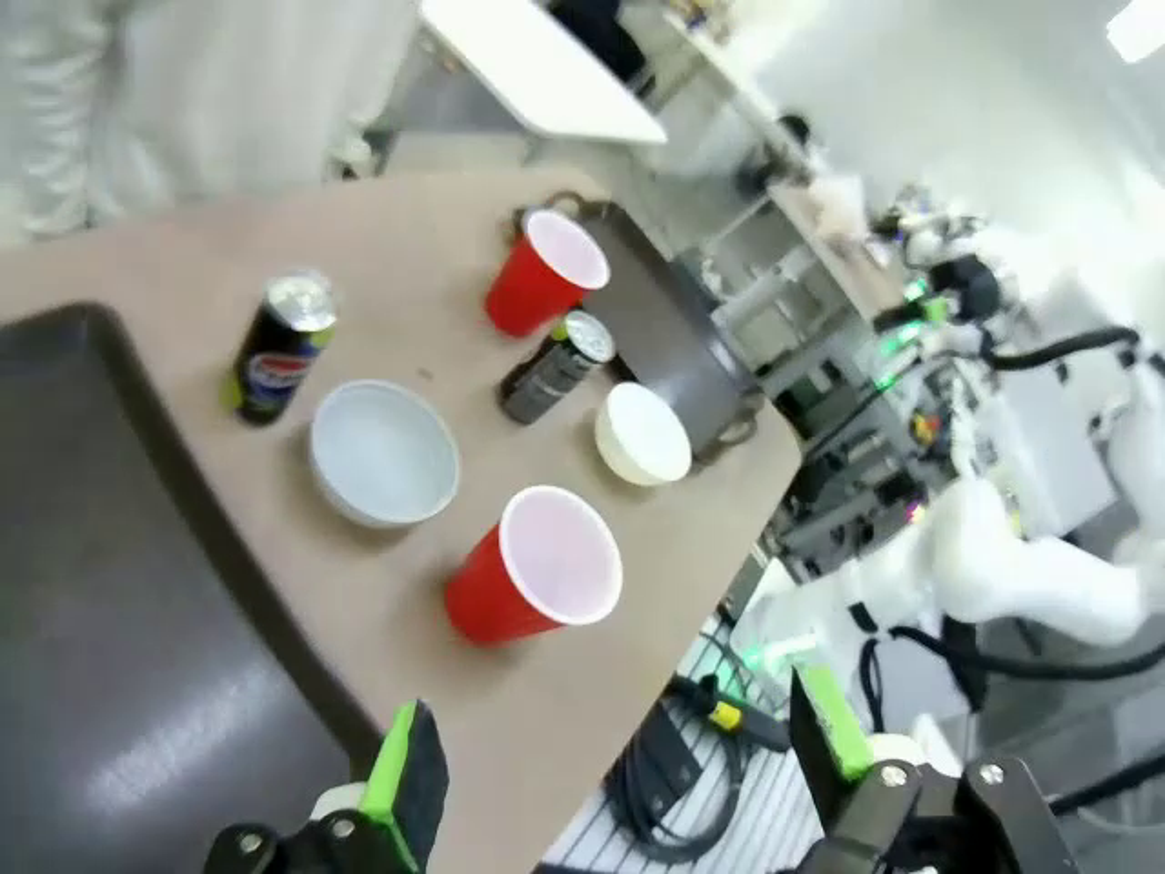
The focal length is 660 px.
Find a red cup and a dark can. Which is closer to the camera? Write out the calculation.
Red cup: pixel (537, 565), depth ≈ 46.3 cm
Dark can: pixel (556, 365), depth ≈ 55.4 cm
Depths: 46.3 < 55.4
Closer: red cup
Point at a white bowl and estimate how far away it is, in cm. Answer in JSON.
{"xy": [383, 450], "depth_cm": 49.5}
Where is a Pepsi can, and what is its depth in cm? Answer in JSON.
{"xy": [283, 346], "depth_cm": 37.5}
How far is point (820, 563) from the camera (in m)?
2.90
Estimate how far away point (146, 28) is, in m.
0.38
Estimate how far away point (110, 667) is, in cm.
28.7
